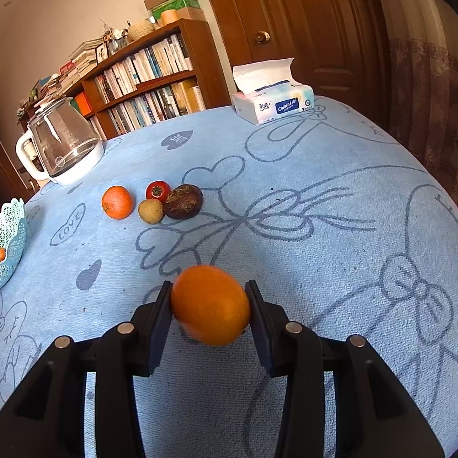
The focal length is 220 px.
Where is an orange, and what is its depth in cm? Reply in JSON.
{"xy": [208, 301], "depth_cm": 9.6}
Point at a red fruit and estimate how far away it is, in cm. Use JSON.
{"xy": [159, 188], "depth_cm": 22.5}
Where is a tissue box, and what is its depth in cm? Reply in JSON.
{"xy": [283, 99], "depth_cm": 30.3}
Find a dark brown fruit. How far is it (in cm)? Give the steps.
Pixel: (185, 202)
Endpoints: (165, 201), (202, 201)
Span in the image = 202 - 165 = 37 px
Actual span ≈ 3.7 cm
Distance = focal length × actual span / span in the image = 220 × 3.7 / 37 = 22.0 cm
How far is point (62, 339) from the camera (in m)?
0.06
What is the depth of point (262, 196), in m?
0.20
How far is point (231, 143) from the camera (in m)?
0.29
